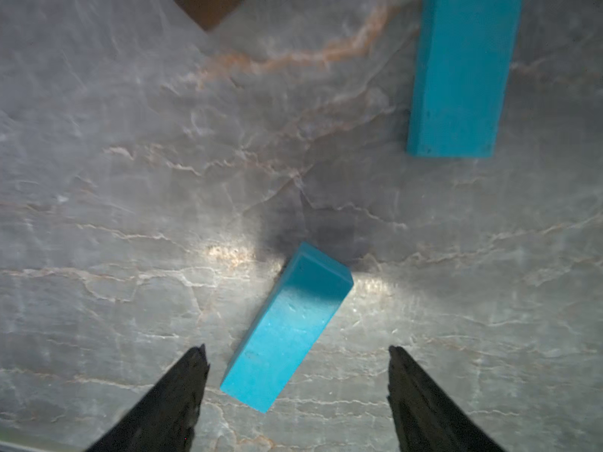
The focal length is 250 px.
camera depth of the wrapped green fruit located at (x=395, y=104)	can't see any wrapped green fruit
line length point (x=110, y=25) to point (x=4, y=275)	14.2 centimetres
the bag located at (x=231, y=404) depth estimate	no bag in view
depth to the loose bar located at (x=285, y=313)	12.0 centimetres
